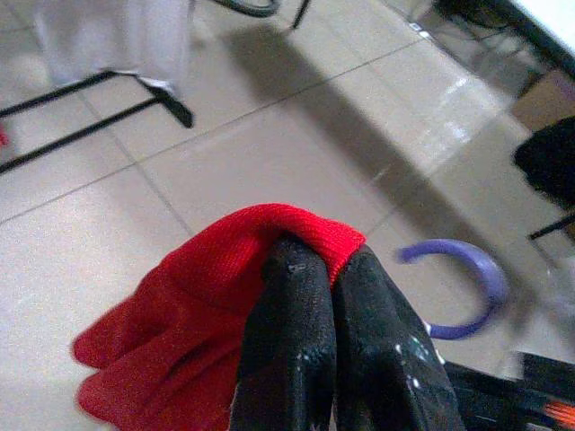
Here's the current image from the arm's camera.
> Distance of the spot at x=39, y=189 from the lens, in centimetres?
85.8
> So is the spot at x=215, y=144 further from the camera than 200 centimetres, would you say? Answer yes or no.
no
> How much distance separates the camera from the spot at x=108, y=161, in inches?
37.1
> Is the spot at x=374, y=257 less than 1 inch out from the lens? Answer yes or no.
no
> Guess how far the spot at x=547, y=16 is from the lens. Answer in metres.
0.520
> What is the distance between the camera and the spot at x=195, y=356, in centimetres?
11.7
